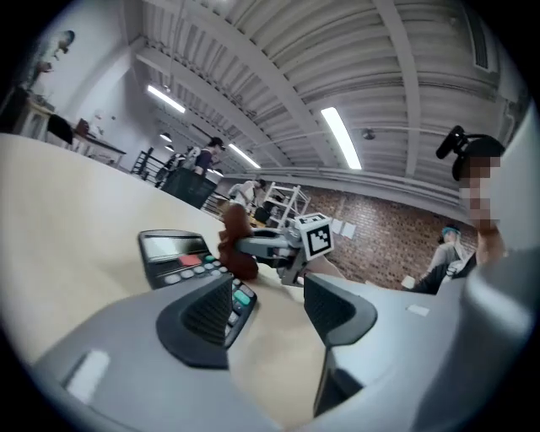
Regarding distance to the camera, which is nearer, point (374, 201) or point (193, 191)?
point (193, 191)

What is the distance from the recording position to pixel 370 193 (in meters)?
2.369

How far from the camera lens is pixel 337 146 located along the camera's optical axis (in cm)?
247.1

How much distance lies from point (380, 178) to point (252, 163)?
3850 millimetres

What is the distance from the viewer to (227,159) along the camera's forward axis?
4.628 meters

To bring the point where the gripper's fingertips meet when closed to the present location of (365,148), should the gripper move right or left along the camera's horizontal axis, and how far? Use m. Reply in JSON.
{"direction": "right", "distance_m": 1.982}

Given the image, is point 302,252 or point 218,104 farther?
point 218,104

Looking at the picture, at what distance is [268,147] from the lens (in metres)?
3.552

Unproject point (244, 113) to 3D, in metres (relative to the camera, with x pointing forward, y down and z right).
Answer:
(2.794, -2.632, -0.636)

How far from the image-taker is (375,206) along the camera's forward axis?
2264 millimetres

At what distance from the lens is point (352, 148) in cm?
163.7

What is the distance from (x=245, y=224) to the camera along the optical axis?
248 millimetres

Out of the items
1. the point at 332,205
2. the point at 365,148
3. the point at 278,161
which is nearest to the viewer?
the point at 365,148

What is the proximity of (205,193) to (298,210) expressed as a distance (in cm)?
279.8

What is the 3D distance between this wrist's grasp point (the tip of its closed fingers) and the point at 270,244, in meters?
0.126

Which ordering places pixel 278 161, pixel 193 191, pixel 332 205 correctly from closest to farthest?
1. pixel 193 191
2. pixel 332 205
3. pixel 278 161

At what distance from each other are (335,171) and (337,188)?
1.483 ft

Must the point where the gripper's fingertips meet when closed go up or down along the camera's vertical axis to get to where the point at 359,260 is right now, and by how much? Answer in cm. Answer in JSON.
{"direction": "down", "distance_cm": 85.4}

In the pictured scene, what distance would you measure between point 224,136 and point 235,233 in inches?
206.71

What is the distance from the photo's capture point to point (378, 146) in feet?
5.957

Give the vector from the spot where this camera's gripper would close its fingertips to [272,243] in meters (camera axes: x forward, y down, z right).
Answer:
(0.127, 0.003, -0.001)

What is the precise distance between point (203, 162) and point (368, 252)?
3.177 m

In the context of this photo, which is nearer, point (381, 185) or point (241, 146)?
point (381, 185)

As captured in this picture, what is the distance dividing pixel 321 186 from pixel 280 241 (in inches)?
138.78

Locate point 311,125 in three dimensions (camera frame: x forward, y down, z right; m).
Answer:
(2.145, -1.752, 0.850)

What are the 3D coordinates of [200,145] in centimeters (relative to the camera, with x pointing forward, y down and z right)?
(468.0, -292.7, -291.2)

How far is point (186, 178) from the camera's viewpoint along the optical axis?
1.137 metres
